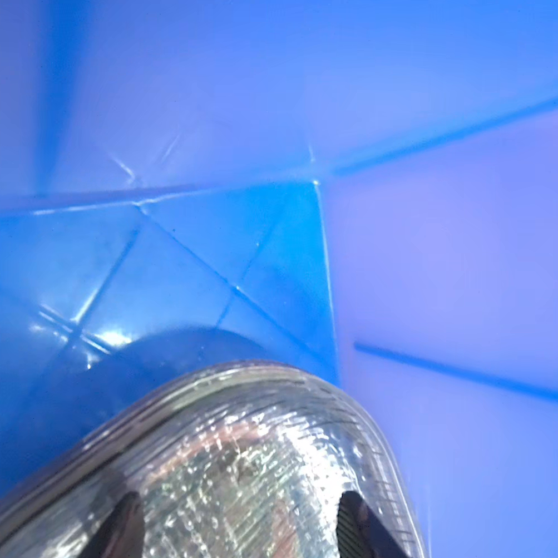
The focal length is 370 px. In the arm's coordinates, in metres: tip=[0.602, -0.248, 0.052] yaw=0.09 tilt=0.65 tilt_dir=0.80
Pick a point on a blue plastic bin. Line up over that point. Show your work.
Blue plastic bin: at (207, 222)
Going straight down, the gripper lands at: (208, 478)
Offset right in the image: about 0.003 m
Offset up in the image: about 0.070 m
Image right, in the arm's axes = (cos(yaw), sin(yaw)) = (cos(0.09), sin(0.09)) = (0.996, 0.090)
Image up, in the arm's axes = (-sin(yaw), cos(yaw)) = (-0.090, 0.996)
Move = offset right * image right + offset up * image up = 0.003 * (0.996, 0.090) + 0.070 * (-0.090, 0.996) = (-0.003, 0.070) m
Target = tip + move = (0.602, -0.248) + (-0.003, 0.070) = (0.599, -0.178) m
Length of the move = sqrt((-0.003)^2 + 0.070^2) = 0.070 m
Lined up before moving (within 0.02 m)? 0.070 >= 0.02, so no
